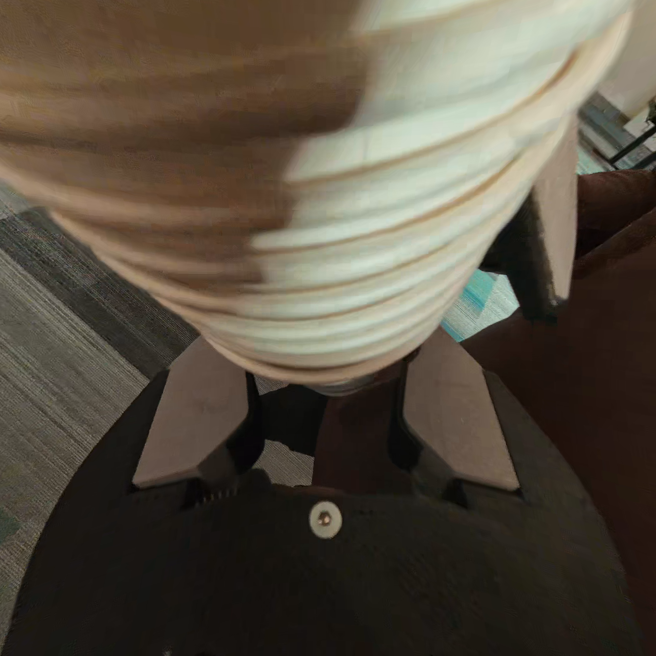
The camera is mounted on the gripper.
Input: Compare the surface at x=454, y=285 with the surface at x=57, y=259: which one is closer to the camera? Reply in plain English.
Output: The surface at x=454, y=285 is closer to the camera.
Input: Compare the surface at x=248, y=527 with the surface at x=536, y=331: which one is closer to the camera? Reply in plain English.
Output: The surface at x=248, y=527 is closer to the camera.
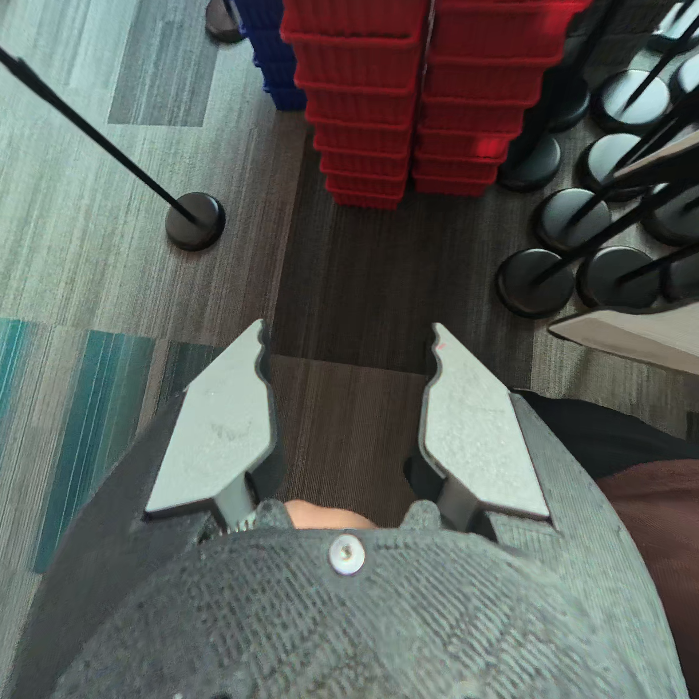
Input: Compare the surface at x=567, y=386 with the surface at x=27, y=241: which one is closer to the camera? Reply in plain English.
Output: The surface at x=567, y=386 is closer to the camera.
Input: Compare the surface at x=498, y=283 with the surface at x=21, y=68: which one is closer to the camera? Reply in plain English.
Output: The surface at x=21, y=68 is closer to the camera.
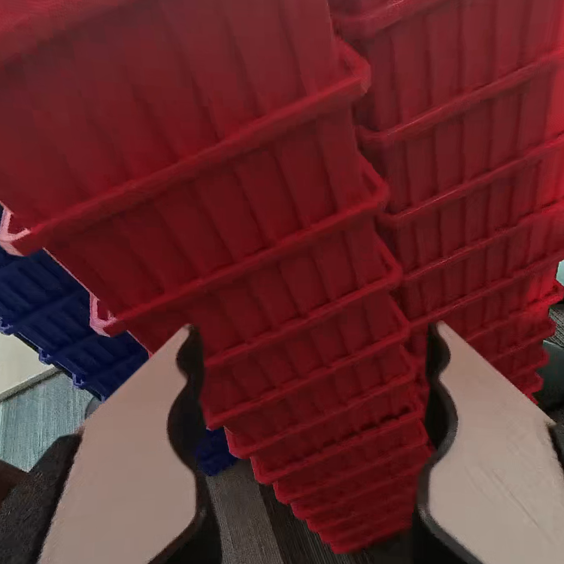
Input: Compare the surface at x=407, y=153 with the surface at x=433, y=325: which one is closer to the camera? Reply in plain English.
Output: The surface at x=433, y=325 is closer to the camera.
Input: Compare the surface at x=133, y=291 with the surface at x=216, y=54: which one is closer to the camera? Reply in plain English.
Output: The surface at x=216, y=54 is closer to the camera.
